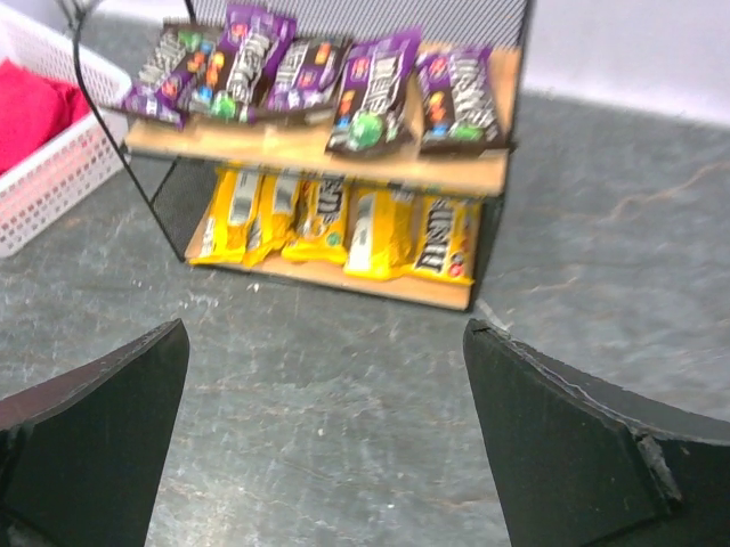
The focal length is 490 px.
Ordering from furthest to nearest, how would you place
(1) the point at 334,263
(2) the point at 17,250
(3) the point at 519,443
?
(2) the point at 17,250
(1) the point at 334,263
(3) the point at 519,443

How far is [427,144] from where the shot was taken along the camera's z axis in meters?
0.324

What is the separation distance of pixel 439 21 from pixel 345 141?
0.146 meters

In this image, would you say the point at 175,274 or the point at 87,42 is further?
the point at 87,42

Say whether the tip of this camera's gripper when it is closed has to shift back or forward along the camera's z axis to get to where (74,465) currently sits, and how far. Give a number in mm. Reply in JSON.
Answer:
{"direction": "back", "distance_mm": 69}

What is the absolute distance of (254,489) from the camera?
0.387 metres

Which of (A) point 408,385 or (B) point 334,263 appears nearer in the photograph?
(A) point 408,385

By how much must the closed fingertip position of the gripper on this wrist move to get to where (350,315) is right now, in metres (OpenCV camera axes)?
(-0.002, 0.022, 0.319)

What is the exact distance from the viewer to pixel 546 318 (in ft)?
1.506

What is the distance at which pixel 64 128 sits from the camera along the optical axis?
0.563 metres

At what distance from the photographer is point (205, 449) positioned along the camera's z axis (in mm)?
405

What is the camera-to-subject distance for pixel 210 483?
0.390 m

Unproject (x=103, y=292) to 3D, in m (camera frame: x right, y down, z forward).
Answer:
(-0.272, 0.020, 0.492)

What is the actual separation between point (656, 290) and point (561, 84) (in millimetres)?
304

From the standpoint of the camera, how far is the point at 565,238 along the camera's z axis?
1.655 feet

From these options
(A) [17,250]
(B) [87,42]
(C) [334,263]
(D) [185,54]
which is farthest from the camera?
(B) [87,42]

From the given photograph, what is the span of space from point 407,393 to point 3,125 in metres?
0.554

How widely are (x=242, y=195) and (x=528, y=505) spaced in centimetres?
43.7

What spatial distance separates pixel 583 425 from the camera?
3.25 inches

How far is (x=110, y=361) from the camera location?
104 millimetres

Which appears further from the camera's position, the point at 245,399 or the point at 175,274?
the point at 175,274

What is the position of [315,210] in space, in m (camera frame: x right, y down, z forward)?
(-0.050, -0.062, 0.484)

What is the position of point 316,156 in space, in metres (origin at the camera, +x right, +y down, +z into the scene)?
(-0.034, -0.082, 0.343)

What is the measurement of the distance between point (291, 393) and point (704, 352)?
0.355 metres

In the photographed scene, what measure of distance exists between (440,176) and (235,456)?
27.7cm

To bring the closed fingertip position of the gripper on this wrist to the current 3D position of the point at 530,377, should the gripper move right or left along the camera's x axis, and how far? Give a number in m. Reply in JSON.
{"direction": "right", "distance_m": 0.046}

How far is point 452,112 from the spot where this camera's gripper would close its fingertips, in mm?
236
